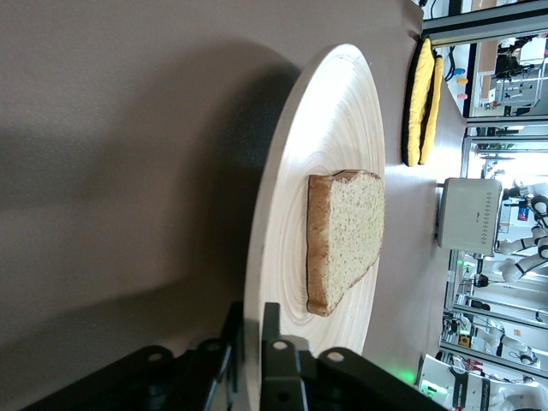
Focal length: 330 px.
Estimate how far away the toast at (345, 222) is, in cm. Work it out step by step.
Physical size ≈ 11.2 cm
Endpoints: (345, 169), (345, 295)
Size in pixels = 295 - 169 = 126 px
Depth = focal length · physical size / size in pixels = 330 · 11.2 / 126 = 29.3 cm
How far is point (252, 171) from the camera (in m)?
0.23
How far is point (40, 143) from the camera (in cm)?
12.4
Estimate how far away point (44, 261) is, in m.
0.13
